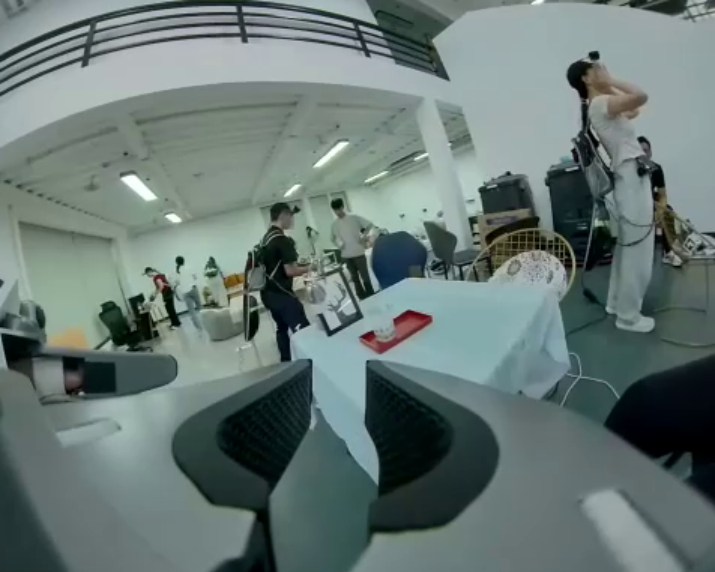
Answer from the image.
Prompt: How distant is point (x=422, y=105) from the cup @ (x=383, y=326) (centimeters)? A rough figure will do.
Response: 306

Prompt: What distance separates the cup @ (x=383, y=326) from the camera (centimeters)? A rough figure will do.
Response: 59

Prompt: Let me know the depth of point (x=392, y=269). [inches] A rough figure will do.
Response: 62

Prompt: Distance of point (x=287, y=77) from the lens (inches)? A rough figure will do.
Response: 55

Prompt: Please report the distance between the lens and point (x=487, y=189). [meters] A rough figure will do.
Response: 2.34

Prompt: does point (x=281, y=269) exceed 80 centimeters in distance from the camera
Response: yes

